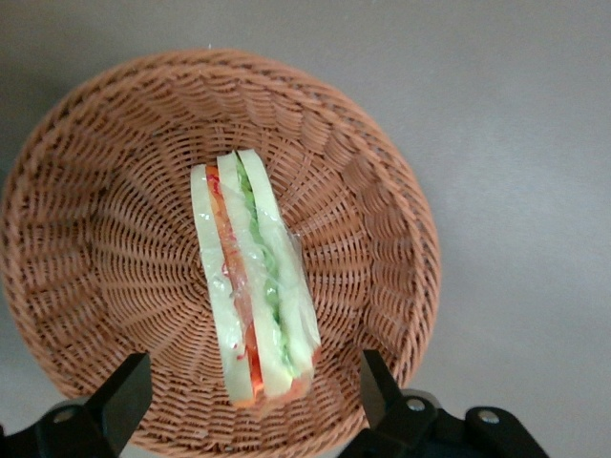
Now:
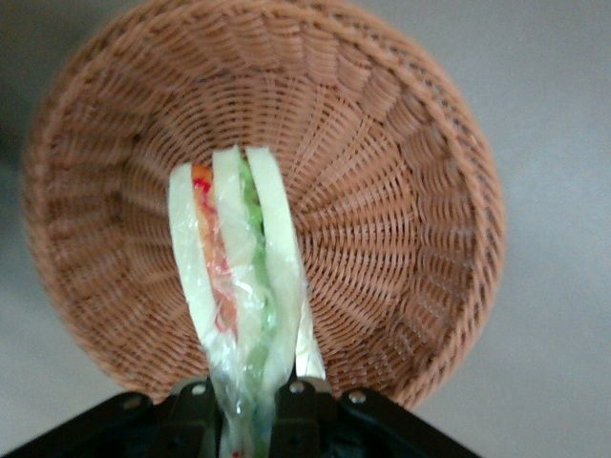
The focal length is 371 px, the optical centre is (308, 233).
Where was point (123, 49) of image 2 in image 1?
[82, 117]
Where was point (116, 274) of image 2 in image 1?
[96, 319]
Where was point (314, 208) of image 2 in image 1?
hidden
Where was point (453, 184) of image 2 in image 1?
[387, 203]
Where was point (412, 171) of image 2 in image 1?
[355, 194]
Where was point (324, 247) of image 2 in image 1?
hidden
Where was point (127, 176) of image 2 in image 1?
[96, 227]
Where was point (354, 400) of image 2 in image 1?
on the gripper
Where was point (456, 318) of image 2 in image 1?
[409, 321]
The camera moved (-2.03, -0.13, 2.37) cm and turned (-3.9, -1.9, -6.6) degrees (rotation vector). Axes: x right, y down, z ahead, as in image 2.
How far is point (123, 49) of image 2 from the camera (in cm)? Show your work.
In image 1: (82, 117)
Lens distortion: small
With the camera's turn undone = (82, 117) rotated by (3.9, 1.9, 6.6) degrees = (109, 66)
Disparity in y = 66 - 49 = 17 px
Pixels from centre = 66 - 233 = -167 px
Depth = (focal length * move down - pixels from centre * move ahead) / disparity = (371 * (-0.13) - (-167) * 2.37) / 17 = (-48.23 - (-395.79)) / 17 = 347.56 / 17 = 20.4 cm
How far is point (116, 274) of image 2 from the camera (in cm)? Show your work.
In image 1: (96, 319)
Lens distortion: small
With the camera's turn undone = (96, 319) rotated by (3.9, 1.9, 6.6) degrees = (107, 268)
Disparity in x = 107 - 116 = -9 px, too small to triangulate
Depth by eye ~ 27.8 cm
